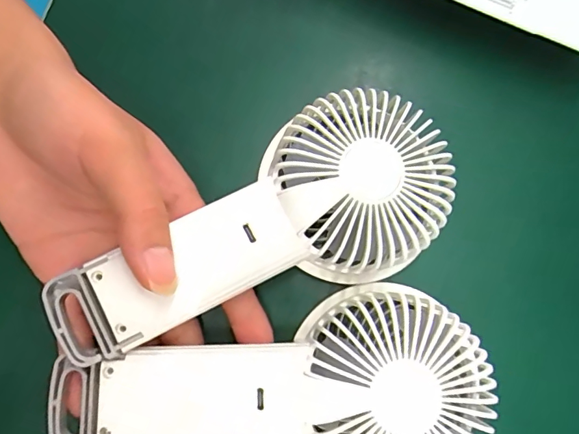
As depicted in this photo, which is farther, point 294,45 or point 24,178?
point 294,45

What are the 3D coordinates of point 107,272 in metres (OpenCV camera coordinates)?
(-0.073, 0.022, 0.185)

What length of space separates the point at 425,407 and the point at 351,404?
0.096ft

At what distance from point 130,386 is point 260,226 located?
0.084m

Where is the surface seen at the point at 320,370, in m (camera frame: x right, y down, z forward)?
(0.013, 0.062, 0.185)

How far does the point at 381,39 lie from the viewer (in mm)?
251

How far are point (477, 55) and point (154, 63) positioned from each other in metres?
0.203

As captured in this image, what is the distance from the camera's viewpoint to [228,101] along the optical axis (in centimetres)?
31.1

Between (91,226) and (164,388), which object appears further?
(91,226)

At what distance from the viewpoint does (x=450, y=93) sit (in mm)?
248

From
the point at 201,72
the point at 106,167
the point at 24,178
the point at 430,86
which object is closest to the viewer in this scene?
the point at 106,167

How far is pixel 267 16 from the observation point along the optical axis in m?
0.259

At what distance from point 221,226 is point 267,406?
0.075m

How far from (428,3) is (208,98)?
0.152 metres

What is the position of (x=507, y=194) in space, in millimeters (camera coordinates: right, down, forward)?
(119, -12, 253)

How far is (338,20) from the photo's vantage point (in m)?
0.253

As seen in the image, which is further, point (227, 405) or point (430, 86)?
point (430, 86)

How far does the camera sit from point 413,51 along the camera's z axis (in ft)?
0.807

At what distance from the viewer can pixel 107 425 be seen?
18.3 cm

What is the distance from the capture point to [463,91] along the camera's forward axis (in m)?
0.245

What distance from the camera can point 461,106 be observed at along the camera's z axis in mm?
249

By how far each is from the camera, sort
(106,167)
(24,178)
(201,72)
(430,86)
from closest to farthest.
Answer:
(106,167)
(24,178)
(430,86)
(201,72)
